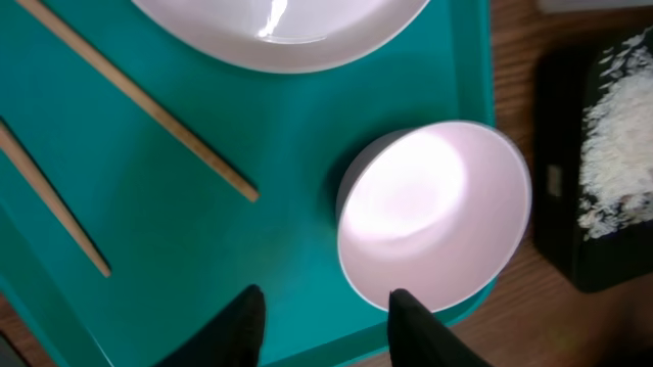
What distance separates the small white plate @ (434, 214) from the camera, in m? 0.234 m
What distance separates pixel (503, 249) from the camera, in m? 0.206 m
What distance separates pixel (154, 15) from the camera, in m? 0.149 m
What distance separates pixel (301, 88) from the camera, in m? 0.194 m
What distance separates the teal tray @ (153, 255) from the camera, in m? 0.207 m
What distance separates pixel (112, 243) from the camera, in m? 0.200 m
